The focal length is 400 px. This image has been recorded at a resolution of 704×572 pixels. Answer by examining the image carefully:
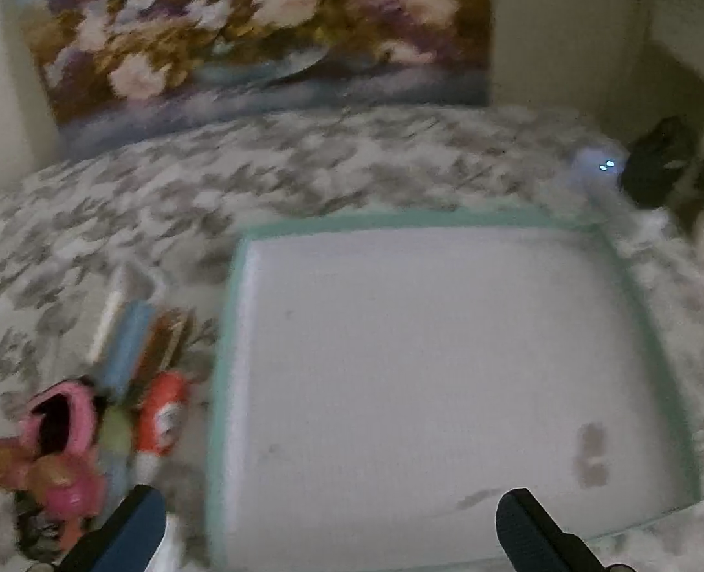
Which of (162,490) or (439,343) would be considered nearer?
(162,490)

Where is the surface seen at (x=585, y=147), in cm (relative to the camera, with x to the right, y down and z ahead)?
(29.2, -19.1, 42.4)

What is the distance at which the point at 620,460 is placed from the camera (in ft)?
0.63

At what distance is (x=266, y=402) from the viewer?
0.23 meters

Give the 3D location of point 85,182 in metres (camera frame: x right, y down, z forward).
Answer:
(-0.342, -0.157, 0.429)

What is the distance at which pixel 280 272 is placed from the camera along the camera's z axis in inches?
11.45

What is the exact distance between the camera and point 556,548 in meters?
0.06

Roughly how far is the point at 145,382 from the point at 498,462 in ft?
0.73

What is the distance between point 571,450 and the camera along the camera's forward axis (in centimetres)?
19.9

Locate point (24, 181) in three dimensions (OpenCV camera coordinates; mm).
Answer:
(-529, -212, 482)

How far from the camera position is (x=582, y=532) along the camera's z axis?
167 millimetres

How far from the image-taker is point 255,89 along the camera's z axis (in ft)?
1.48

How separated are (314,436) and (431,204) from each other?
0.724 ft

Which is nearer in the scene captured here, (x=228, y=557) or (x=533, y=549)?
(x=533, y=549)

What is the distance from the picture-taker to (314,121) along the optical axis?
447 millimetres

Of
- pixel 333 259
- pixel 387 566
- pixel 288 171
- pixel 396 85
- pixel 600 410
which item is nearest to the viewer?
pixel 387 566

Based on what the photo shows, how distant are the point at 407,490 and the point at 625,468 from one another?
0.14 metres

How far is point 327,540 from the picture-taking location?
175 mm

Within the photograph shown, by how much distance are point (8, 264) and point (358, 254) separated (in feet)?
1.36

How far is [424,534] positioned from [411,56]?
1.596ft

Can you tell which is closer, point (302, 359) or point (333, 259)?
point (302, 359)

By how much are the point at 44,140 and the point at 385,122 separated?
0.55 meters

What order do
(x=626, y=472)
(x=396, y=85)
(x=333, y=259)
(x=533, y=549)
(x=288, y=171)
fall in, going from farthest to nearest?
(x=396, y=85)
(x=288, y=171)
(x=333, y=259)
(x=626, y=472)
(x=533, y=549)
